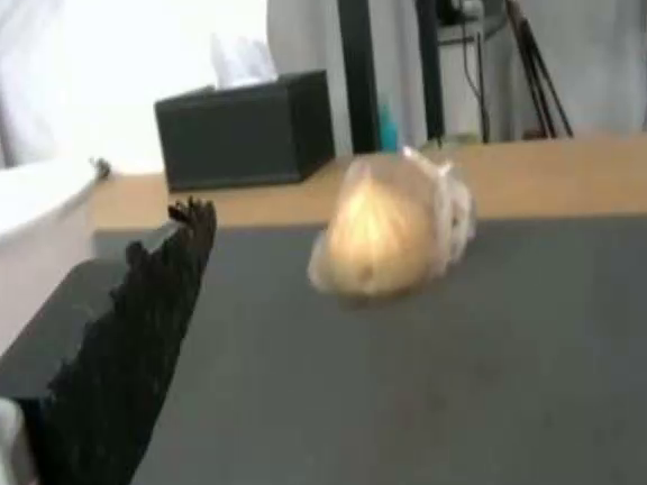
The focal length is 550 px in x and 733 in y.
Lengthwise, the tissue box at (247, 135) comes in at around 22.4 centimetres.
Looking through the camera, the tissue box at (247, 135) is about 69.2 centimetres away.
